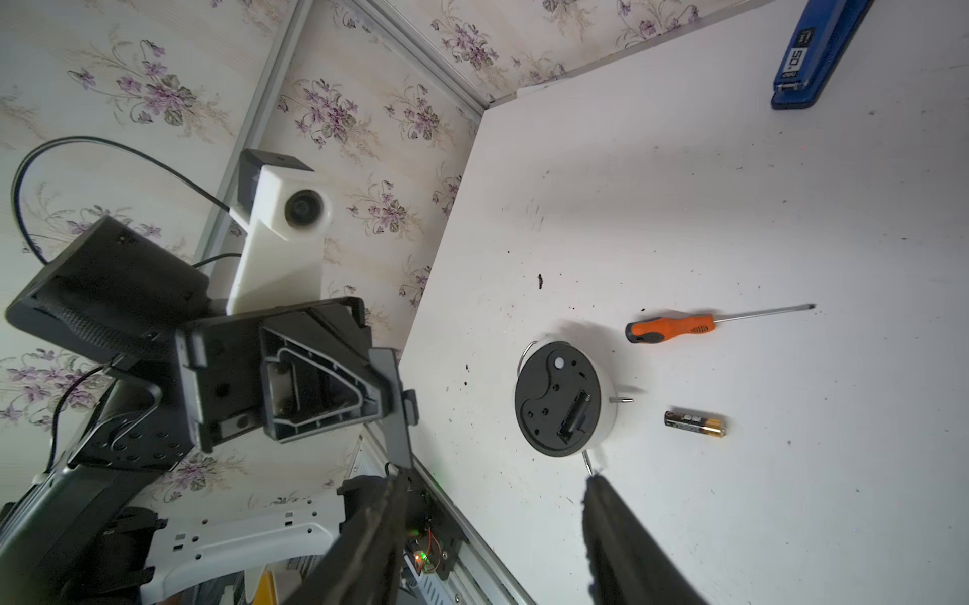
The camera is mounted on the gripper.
lateral gap from the jaws to the battery:
19.6 cm right
the screwdriver lateral side relative to the gripper:
Right
tool tip to the battery along axis:
18.0 cm
the screwdriver forward distance from tips along the gripper's pointing direction:
24.5 cm
